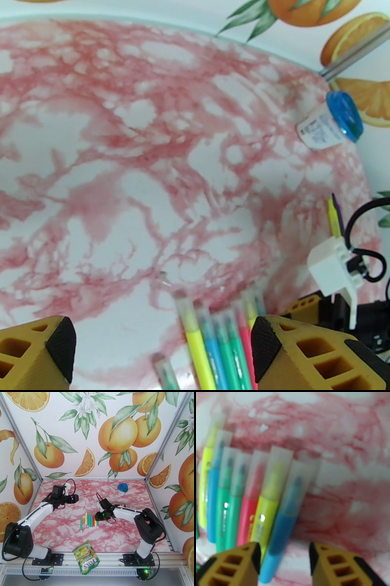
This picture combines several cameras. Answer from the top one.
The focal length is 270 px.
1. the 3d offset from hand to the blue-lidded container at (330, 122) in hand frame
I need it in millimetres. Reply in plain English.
To get to the blue-lidded container at (330, 122): 268 millimeters to the right, 26 millimeters up and 319 millimeters forward.
